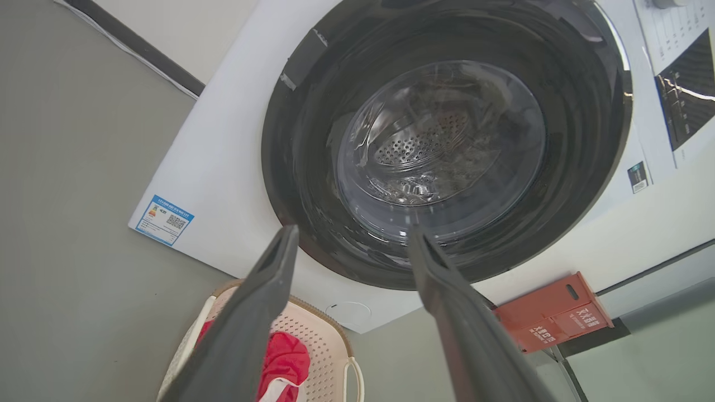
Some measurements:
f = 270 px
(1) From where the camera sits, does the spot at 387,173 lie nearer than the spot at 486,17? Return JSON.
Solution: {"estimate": false}
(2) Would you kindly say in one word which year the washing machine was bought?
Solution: Unknown
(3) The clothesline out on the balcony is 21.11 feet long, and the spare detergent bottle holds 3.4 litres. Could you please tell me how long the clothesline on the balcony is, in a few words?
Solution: 21.11 feet long
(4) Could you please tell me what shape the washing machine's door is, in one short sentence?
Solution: The washing machine's door is round.
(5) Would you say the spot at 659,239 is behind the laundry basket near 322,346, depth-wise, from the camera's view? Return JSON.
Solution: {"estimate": true}
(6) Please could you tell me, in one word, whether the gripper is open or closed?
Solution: Open
